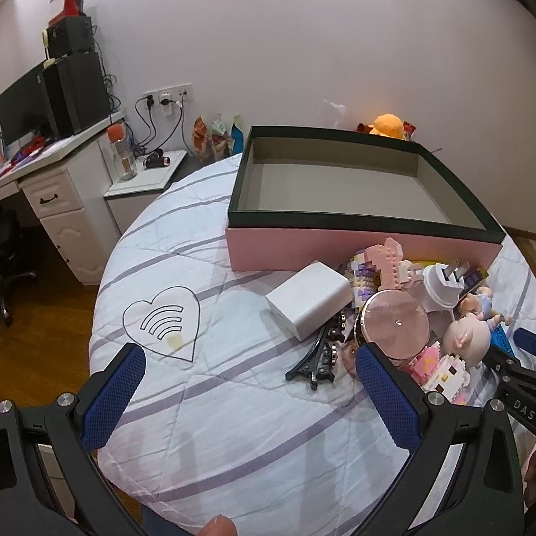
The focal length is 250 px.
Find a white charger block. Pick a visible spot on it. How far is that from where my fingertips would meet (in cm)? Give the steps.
Where the fingertips would meet: at (248, 337), depth ≈ 13.1 cm
White charger block: at (317, 292), depth ≈ 16.6 cm
Forward = object depth - fingertip depth = 16.6 - 13.1 = 3.5 cm
Right of the fingertips ≈ 4.6 cm
Down from the fingertips ≈ -2.1 cm
Distance = sqrt(forward^2 + right^2 + down^2) = sqrt(3.5^2 + 4.6^2 + (-2.1)^2) = 6.1 cm
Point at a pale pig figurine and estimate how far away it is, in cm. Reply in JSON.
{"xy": [459, 339], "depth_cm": 12.3}
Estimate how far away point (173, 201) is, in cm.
30.5
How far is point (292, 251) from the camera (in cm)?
20.3
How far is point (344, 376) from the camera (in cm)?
15.0
